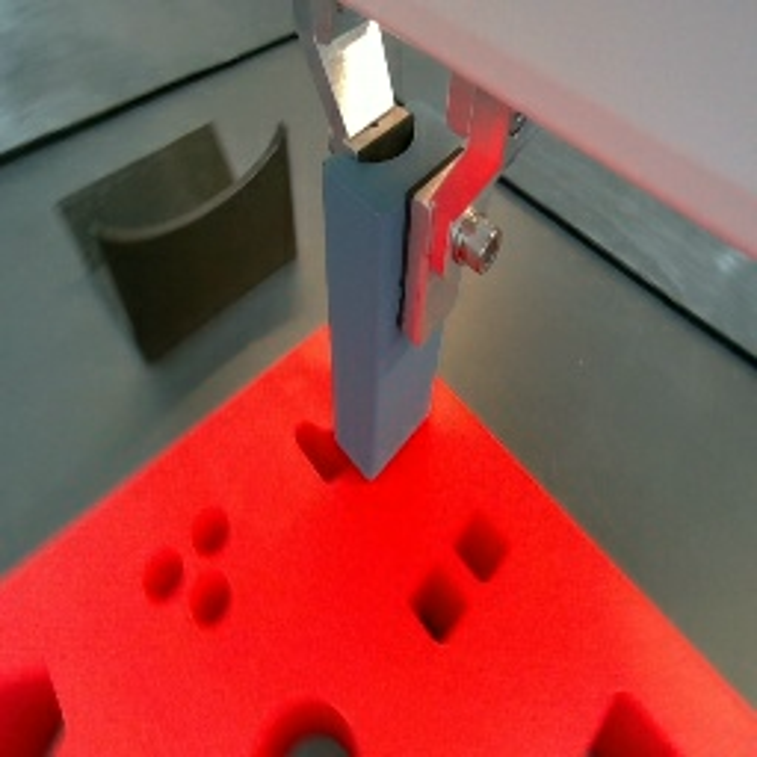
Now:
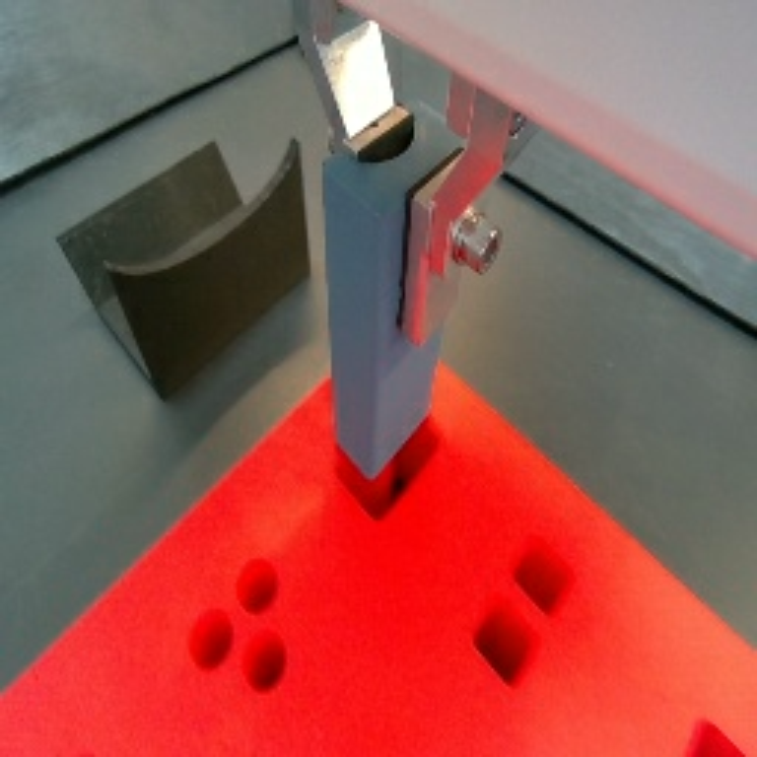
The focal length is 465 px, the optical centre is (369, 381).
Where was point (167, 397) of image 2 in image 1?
[152, 360]
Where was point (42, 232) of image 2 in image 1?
[43, 198]
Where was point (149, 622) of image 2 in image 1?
[108, 554]
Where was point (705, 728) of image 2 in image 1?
[617, 696]
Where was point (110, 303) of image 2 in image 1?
[104, 267]
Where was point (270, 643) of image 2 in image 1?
[217, 583]
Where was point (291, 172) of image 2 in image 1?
[277, 154]
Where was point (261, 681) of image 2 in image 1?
[204, 617]
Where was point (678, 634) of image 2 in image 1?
[602, 609]
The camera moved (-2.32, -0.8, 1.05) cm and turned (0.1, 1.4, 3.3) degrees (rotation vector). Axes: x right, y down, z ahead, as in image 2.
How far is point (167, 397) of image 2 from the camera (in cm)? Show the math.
In image 1: (152, 360)
Lens distortion: small
Corrected for the turn = (152, 360) rotated by (-0.1, -1.4, -3.3) degrees = (137, 374)
Shift in x = 137 − 167 = -30 px
Pixels from centre = 137 − 369 = -232 px
Depth = (focal length × move right − pixels from centre × move ahead) / shift = (465 × (-2.32) − (-232) × 1.05) / (-30) = (-1078.8 − (-243.6)) / (-30) = -835.2 / (-30) = 27.8 cm
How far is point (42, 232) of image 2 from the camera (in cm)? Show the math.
In image 1: (43, 198)
Lens distortion: small, but non-square pixels can throw off triangulation
Depth by eye ≈ 34.3 cm
